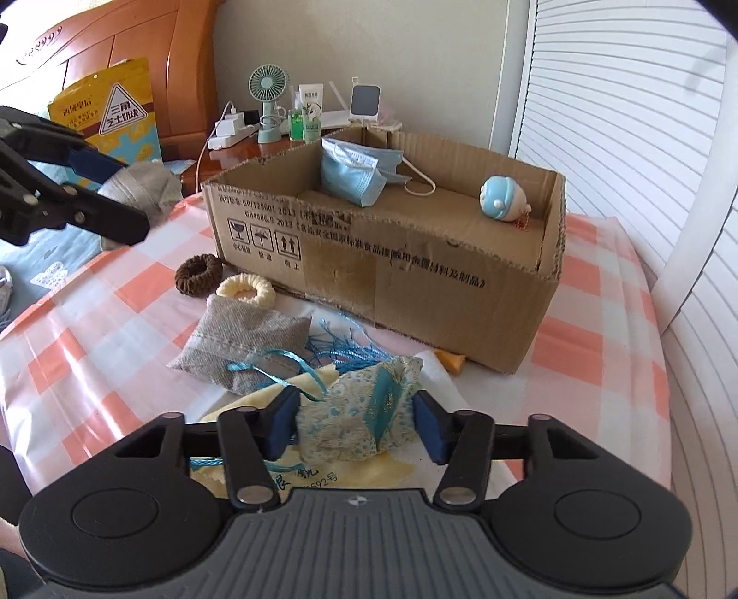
* **farther target (the surface at [635, 347], the surface at [221, 157]):** the surface at [221, 157]
* **the surface at [182, 96] range from camera:** 68 centimetres
* **the surface at [541, 423] z distance from camera:** 8 centimetres
